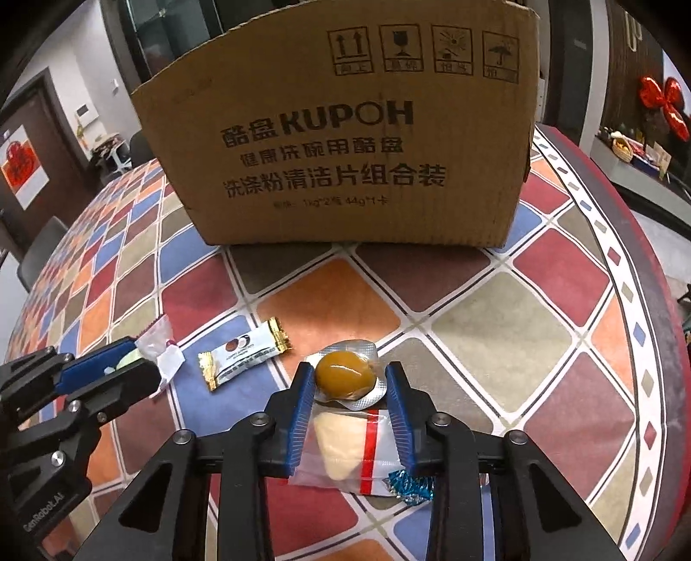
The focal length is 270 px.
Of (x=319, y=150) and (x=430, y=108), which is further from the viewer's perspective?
(x=319, y=150)

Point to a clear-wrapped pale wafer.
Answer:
[346,445]

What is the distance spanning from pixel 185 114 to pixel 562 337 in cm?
25.0

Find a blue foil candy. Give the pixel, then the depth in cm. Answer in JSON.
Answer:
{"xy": [410, 488], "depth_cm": 8.4}

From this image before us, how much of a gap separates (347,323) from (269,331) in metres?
0.044

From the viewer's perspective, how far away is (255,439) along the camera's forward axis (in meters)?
0.066

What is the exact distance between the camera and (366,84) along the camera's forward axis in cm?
8.7

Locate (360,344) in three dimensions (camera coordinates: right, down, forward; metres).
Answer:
(0.005, 0.023, 0.131)

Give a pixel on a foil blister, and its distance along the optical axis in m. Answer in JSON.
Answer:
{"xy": [346, 373], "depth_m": 0.115}

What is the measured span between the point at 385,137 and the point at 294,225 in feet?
0.277

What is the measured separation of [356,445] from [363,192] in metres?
0.126

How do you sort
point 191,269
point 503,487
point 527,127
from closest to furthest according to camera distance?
point 503,487 → point 527,127 → point 191,269

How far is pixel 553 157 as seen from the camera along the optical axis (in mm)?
230

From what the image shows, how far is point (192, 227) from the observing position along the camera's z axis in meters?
0.240

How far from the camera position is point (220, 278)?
0.610 feet

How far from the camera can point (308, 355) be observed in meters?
0.139

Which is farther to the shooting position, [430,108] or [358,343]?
[358,343]

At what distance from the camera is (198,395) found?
0.438 ft

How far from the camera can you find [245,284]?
0.583 feet

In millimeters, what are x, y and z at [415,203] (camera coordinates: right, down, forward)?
(36, -51, 137)
